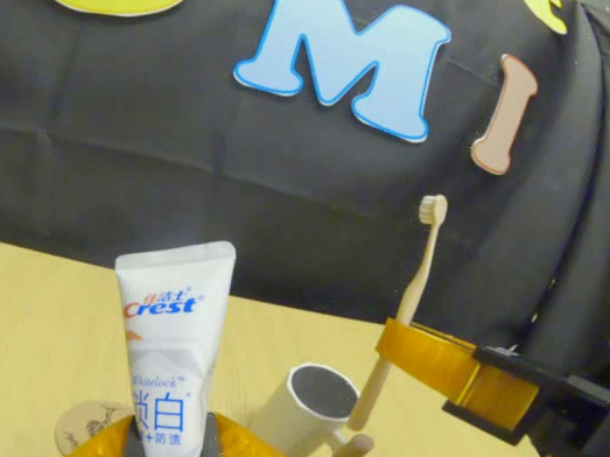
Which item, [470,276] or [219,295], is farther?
[470,276]

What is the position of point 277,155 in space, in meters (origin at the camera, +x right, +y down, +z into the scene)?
(-0.050, -0.166, 0.746)

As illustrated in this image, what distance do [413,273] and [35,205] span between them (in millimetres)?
934

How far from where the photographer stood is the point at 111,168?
65.0 cm

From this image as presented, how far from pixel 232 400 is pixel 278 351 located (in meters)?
0.159

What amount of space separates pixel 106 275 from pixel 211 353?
0.566 metres

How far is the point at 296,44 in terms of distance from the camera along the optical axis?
67.2cm

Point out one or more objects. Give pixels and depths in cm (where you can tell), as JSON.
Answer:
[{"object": "white toothpaste tube", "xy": [174, 343], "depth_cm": 10.2}, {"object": "toothbrush", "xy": [409, 292]}, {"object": "round coaster", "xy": [81, 424], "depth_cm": 28.5}, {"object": "white cup", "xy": [305, 405]}]

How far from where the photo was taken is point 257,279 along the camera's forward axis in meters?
0.846

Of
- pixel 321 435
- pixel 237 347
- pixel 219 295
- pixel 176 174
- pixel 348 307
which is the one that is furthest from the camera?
pixel 348 307

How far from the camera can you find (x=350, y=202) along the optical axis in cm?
83.5

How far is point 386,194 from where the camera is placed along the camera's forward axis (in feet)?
2.804

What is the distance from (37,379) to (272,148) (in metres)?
0.617

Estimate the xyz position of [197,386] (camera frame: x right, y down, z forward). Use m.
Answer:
(-0.030, 0.055, 0.102)

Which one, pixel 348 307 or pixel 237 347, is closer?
pixel 237 347

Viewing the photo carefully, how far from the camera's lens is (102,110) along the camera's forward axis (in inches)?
23.65

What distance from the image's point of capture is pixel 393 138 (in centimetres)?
80.7

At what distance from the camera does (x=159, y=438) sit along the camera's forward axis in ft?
0.305
